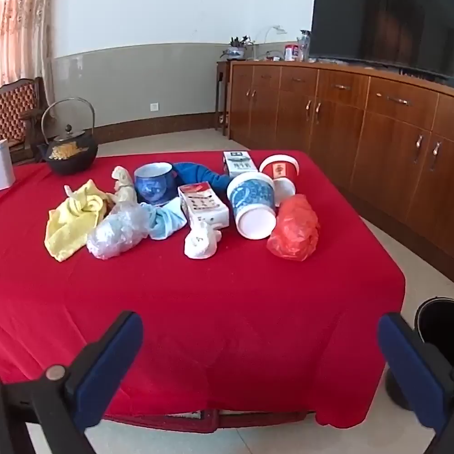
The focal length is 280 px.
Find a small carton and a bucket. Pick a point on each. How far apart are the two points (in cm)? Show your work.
Small carton: at (201, 204), depth ≈ 39.7 cm
Bucket: at (446, 323), depth ≈ 60.4 cm
Difference in the image plane ≈ 66.2 cm
Depth difference = 60.4 - 39.7 = 20.7 cm
Straight-line distance = √(difference in the image plane² + depth difference²) = √(66.2² + 20.7²) = 69.4 cm
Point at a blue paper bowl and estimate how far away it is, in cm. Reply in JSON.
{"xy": [155, 185], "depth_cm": 44.1}
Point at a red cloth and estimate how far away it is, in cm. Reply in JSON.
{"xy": [246, 329], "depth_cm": 32.8}
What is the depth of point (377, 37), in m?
1.229
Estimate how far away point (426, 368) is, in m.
0.070
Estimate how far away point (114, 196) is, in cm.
41.6
